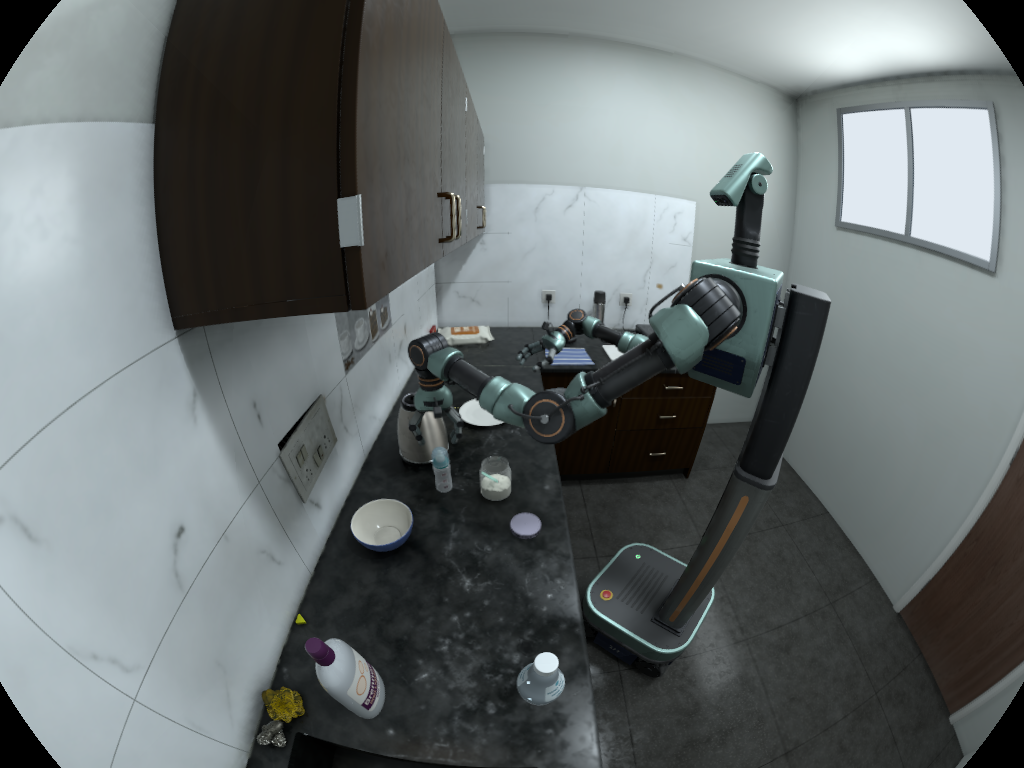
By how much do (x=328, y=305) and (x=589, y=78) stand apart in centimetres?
220.3

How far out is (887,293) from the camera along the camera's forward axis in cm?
114.2

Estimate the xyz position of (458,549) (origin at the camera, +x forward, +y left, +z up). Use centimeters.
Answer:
(76.0, 12.4, -38.3)

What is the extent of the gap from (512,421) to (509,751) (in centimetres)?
60.1

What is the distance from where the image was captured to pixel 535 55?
1.466 meters

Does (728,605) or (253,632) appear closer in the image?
(253,632)

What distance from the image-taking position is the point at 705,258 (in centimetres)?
202.9

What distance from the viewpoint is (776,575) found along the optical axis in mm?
1292

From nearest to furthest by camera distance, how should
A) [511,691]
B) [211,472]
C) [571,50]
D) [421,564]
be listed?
[211,472]
[511,691]
[421,564]
[571,50]

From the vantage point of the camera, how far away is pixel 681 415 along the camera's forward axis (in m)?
1.822

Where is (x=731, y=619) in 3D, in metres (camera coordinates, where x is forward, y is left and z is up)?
(1.143, -0.985, -1.057)

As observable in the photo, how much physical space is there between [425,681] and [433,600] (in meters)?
0.184

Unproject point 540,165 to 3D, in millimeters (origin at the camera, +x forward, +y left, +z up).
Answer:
(1800, -165, 1266)

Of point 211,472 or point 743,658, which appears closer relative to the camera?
point 211,472

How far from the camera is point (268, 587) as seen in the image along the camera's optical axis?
0.484 m

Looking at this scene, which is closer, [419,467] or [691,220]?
[419,467]

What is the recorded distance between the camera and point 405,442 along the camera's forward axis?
3.258 ft

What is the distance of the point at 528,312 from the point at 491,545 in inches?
65.15

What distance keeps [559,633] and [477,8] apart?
2.507 metres

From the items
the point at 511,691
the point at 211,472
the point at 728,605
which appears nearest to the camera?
the point at 211,472

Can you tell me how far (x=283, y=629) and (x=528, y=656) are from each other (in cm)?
48.9

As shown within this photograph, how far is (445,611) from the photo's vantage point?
24.02 inches

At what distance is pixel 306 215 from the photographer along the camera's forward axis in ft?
0.923
